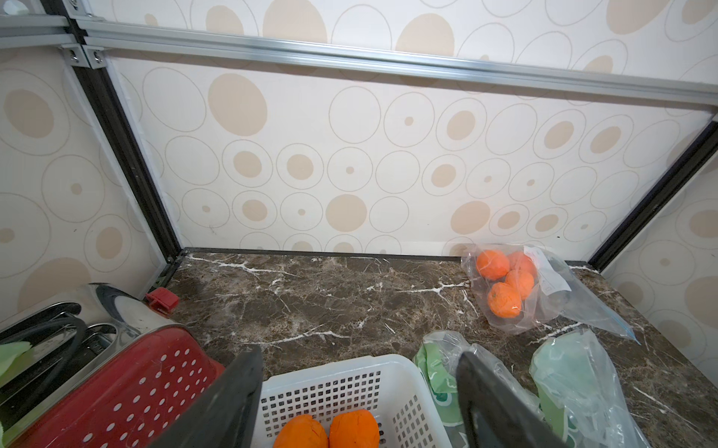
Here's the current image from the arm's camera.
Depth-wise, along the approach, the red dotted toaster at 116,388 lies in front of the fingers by 3.3 inches.
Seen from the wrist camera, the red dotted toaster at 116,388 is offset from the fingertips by 8.9 inches to the left.
